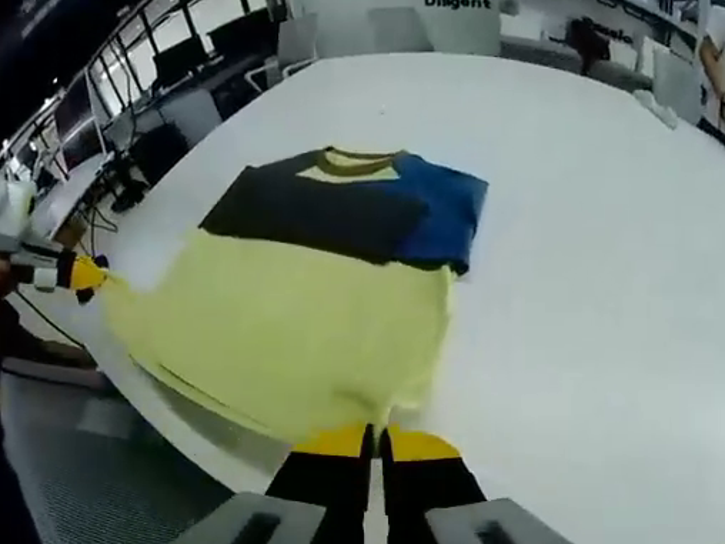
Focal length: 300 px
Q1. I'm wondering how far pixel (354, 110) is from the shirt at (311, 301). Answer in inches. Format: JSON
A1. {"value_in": 17.5}

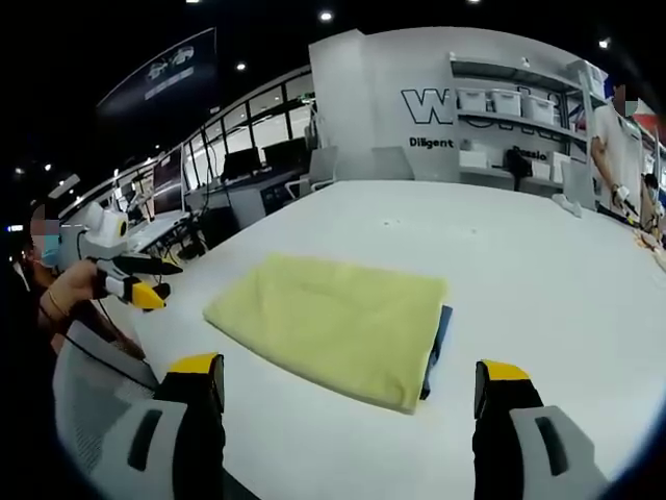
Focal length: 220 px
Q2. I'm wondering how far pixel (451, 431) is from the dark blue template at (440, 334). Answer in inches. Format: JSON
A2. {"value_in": 4.9}

